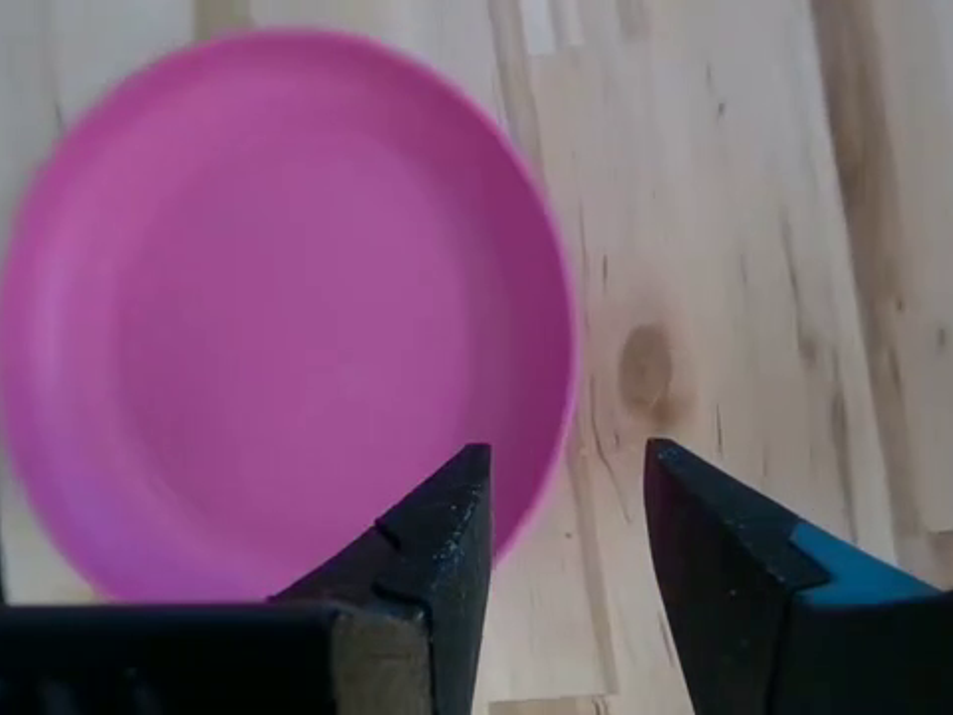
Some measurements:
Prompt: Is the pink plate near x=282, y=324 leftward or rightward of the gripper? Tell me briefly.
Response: Left.

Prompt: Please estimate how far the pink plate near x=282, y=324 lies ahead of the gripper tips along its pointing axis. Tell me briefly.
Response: Around 0.116 m to go.

